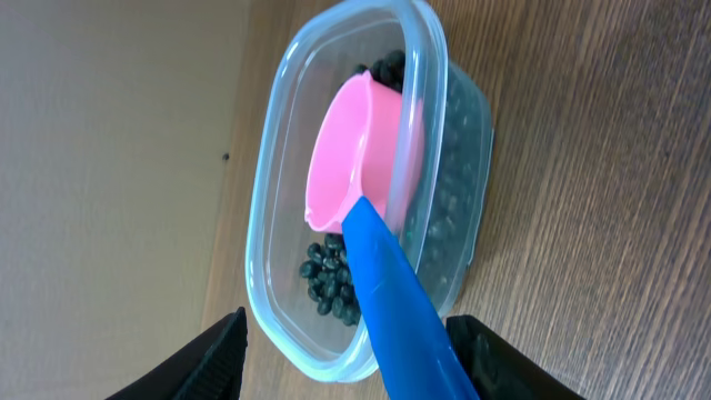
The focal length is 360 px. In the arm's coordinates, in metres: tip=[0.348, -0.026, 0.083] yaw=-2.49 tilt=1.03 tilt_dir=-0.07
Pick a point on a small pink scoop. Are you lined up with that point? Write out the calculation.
Small pink scoop: at (369, 129)
Going straight down, the gripper lands at: (370, 328)
Error right in the image: about -0.023 m
Error up in the image: about 0.069 m
Image right, in the arm's axes = (cos(yaw), sin(yaw)) = (cos(-2.49), sin(-2.49)) = (-0.795, -0.606)
Image up, in the arm's axes = (-sin(yaw), cos(yaw)) = (0.606, -0.795)
Move = error right * image right + error up * image up = -0.023 * (-0.795, -0.606) + 0.069 * (0.606, -0.795) = (0.060, -0.041) m
Goal = tip + move = (0.348, -0.026) + (0.060, -0.041) = (0.408, -0.067) m
Length of the move = sqrt(0.060^2 + (-0.041)^2) = 0.073 m
Lined up (within 0.02 m)? 0.073 >= 0.02, so no
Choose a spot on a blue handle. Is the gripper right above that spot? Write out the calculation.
Blue handle: at (420, 368)
Going straight down, the gripper lands at: (370, 328)
Error right in the image: about 0.021 m
Error up in the image: about -0.004 m
Image right, in the arm's axes = (cos(yaw), sin(yaw)) = (cos(-2.49), sin(-2.49)) = (-0.795, -0.606)
Image up, in the arm's axes = (-sin(yaw), cos(yaw)) = (0.606, -0.795)
Move = error right * image right + error up * image up = 0.021 * (-0.795, -0.606) + (-0.004) * (0.606, -0.795) = (-0.019, -0.010) m
Goal = tip + move = (0.348, -0.026) + (-0.019, -0.010) = (0.329, -0.036) m
Length of the move = sqrt((-0.019)^2 + (-0.010)^2) = 0.021 m
Lined up (within 0.02 m)? 0.021 >= 0.02, so no
